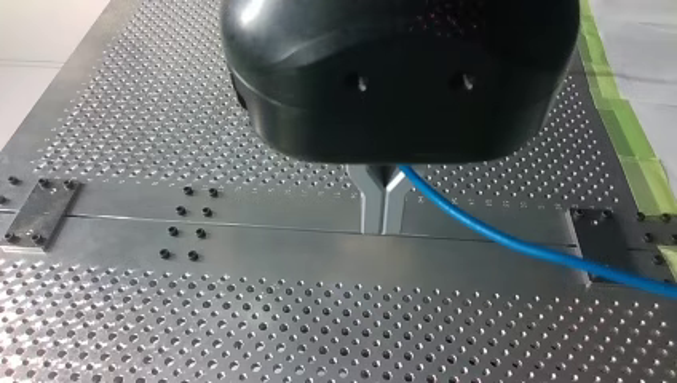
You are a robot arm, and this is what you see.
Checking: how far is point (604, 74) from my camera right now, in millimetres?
738 millimetres
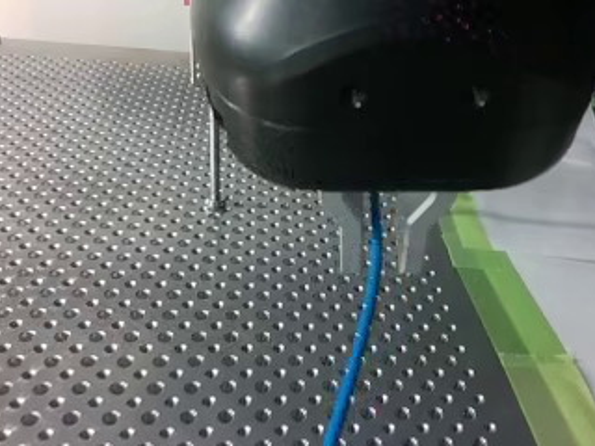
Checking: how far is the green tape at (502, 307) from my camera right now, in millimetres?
406 millimetres
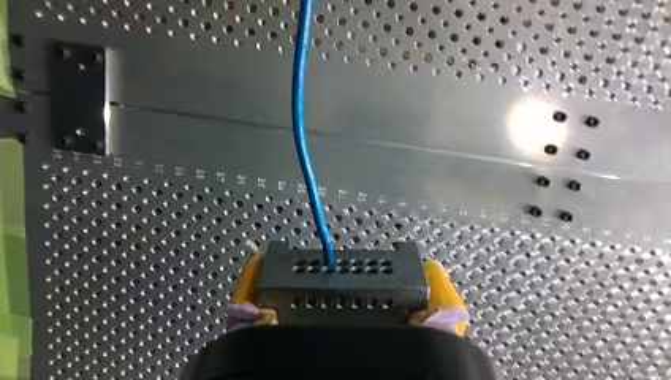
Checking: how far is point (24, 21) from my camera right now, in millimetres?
431 millimetres
